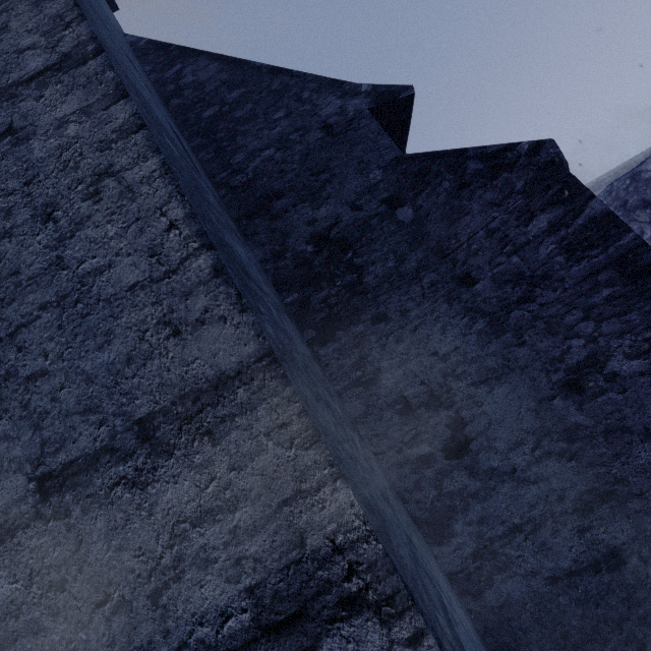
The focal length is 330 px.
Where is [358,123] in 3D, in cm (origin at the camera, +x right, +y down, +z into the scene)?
(46, -284, 458)

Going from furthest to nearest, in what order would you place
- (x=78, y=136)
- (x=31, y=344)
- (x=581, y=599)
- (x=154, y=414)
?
(x=581, y=599), (x=78, y=136), (x=31, y=344), (x=154, y=414)

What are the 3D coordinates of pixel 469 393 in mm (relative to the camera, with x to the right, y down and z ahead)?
(1595, 750, 3607)

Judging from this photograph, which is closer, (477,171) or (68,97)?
(68,97)

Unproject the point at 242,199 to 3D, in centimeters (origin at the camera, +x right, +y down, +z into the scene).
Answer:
(-116, -176, 457)

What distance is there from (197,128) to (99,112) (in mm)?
3539

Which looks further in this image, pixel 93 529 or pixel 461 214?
pixel 461 214

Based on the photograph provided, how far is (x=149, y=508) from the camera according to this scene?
4.57 ft

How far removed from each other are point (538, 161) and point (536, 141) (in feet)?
0.61

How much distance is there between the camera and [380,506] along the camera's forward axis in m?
1.84

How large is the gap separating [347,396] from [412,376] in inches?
30.7

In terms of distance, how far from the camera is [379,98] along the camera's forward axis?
15.2ft

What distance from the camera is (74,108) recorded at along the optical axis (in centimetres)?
199

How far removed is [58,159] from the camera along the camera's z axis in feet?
6.26

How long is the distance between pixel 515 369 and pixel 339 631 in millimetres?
3210

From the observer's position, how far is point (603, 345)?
3143 millimetres

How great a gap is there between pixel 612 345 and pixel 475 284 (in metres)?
1.38

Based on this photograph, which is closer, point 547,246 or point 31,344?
point 31,344

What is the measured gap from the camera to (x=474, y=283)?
3812mm

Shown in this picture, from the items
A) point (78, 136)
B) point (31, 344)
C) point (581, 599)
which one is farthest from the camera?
point (581, 599)

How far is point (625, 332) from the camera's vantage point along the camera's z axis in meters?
3.04

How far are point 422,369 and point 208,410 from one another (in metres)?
2.81

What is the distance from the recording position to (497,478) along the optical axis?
339cm
